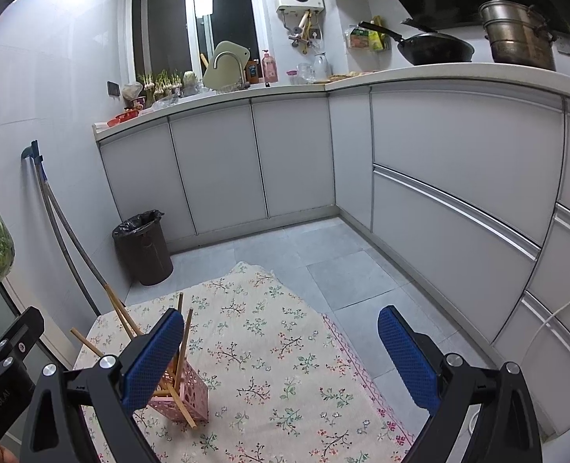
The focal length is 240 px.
Input: Tell me how far into the scene pixel (285,251) sits, measured from the camera.
A: 2.4 meters
B: 5.0 meters
C: 10.4 meters
D: 1.2 meters
Output: D
Input: Between pixel (275,50) and pixel (241,157), which is nearer the lens?
A: pixel (275,50)
B: pixel (241,157)
Output: B
Input: the depth at pixel (223,208)?
A: 2.0 meters
B: 1.2 meters
Output: B
Input: Depth estimate for pixel (145,88), please.
A: 2.5 meters
B: 1.3 meters
Output: B
Input: Camera distance of pixel (193,59)?
A: 2.1 meters
B: 4.9 meters
C: 1.3 meters
D: 3.2 meters
Output: C
